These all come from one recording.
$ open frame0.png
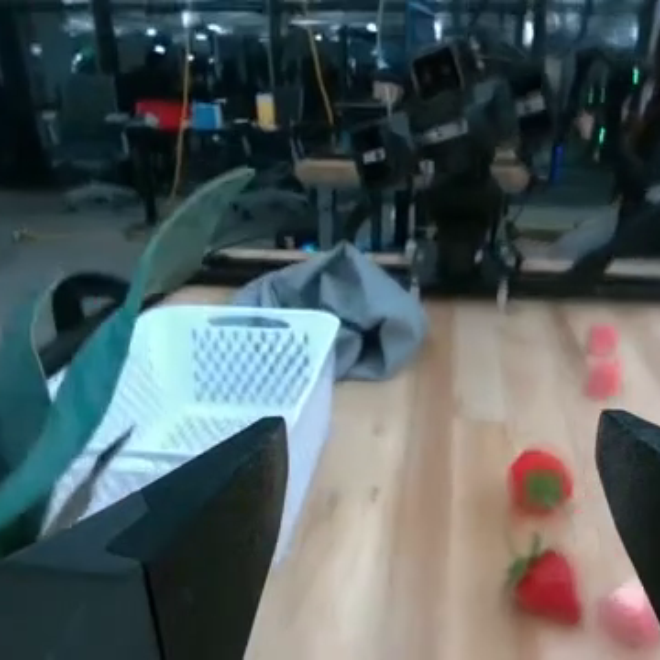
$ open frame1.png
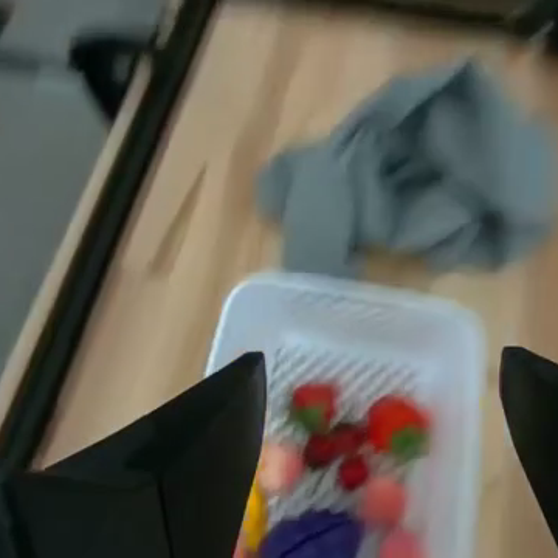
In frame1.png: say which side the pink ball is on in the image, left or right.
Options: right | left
right
